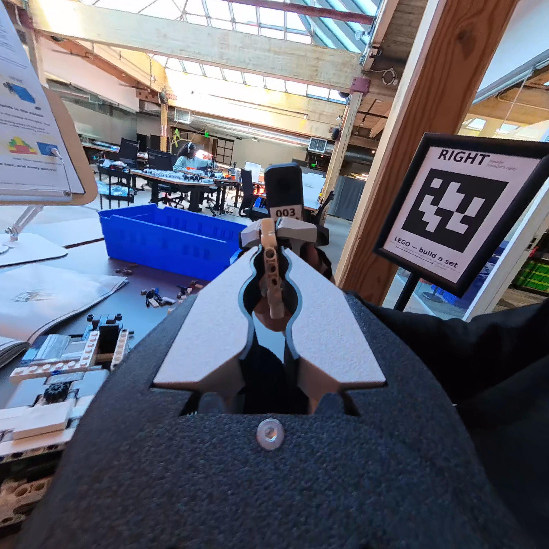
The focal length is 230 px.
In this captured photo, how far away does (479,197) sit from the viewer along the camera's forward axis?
478 millimetres

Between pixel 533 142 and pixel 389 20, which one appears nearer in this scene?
pixel 533 142

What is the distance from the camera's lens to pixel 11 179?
0.380 m

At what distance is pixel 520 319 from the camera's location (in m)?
0.295

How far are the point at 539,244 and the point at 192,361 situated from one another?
6.372m

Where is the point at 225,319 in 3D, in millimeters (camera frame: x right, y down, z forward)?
(-18, 16, 84)

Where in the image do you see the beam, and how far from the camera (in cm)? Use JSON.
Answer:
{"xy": [271, 267], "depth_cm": 13.0}

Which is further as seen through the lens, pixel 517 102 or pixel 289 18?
pixel 289 18

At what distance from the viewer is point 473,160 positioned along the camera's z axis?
48.1cm

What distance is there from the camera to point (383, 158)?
28.11 inches

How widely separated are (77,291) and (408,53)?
18.048 ft

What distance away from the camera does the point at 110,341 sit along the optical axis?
23.7cm

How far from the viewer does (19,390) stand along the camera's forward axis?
6.53 inches

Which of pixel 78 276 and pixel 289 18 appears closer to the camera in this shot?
pixel 78 276

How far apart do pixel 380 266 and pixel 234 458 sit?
0.857 m

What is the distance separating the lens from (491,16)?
0.562m

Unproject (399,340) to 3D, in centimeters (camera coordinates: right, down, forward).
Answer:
(4.1, 2.2, 7.7)

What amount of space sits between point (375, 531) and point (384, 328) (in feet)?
0.177
